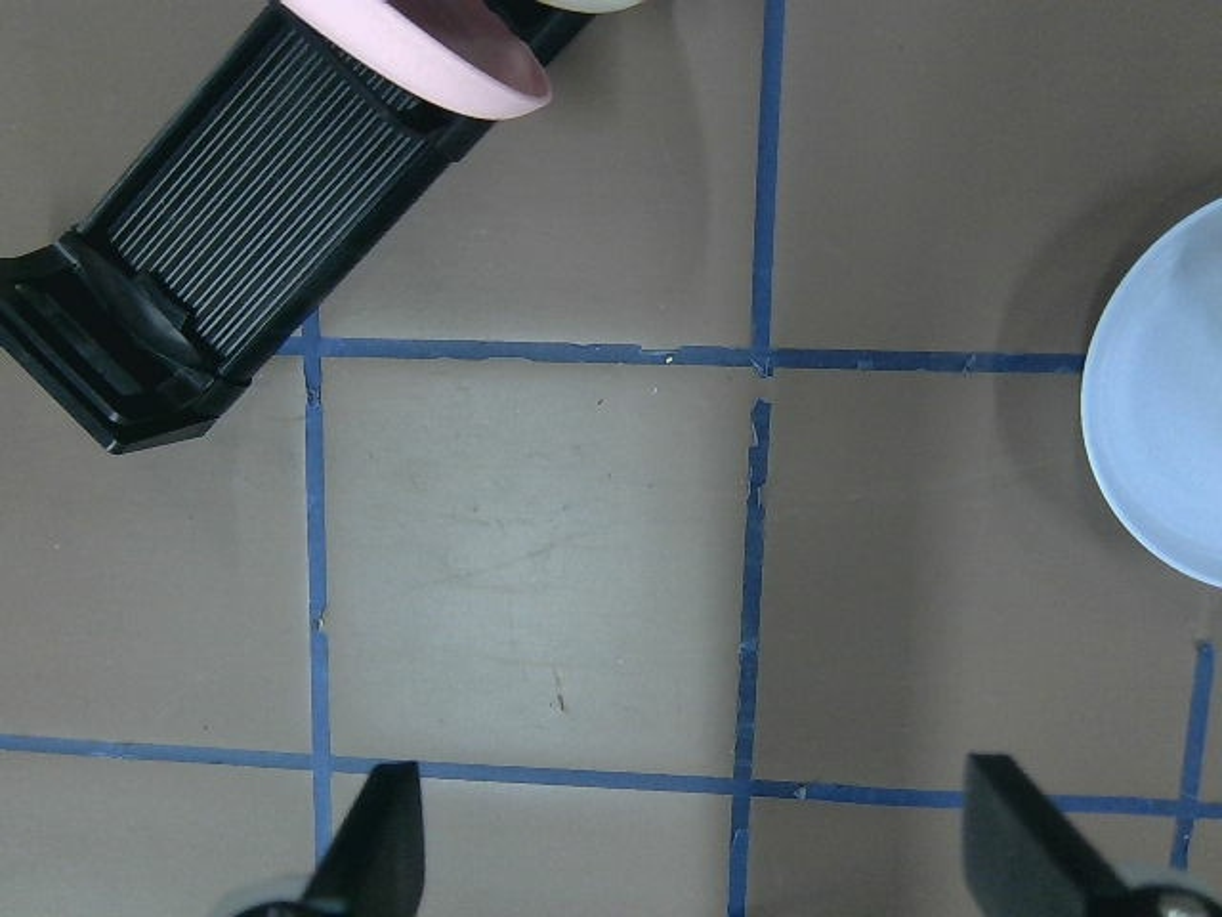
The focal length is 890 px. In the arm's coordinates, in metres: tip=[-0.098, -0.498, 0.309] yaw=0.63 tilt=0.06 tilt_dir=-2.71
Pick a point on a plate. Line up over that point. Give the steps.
Plate: at (1152, 381)
Spot straight below the gripper: (678, 509)
Gap right in the image ≈ 0.238 m
Gap up in the image ≈ 0.063 m
Image right, in the arm's axes = (cos(yaw), sin(yaw)) = (cos(0.63), sin(0.63)) = (0.808, 0.589)
Image up, in the arm's axes = (-sin(yaw), cos(yaw)) = (-0.589, 0.808)
Move = gap right × image right + gap up × image up = 0.238 × (0.808, 0.589) + 0.063 × (-0.589, 0.808) = (0.155, 0.191) m
Target = tip + move = (-0.098, -0.498) + (0.155, 0.191) = (0.057, -0.307) m
Length of the move = √(0.155² + 0.191²) = 0.246 m
Lined up already (within 0.02 m)? 0.246 ≥ 0.02, so no
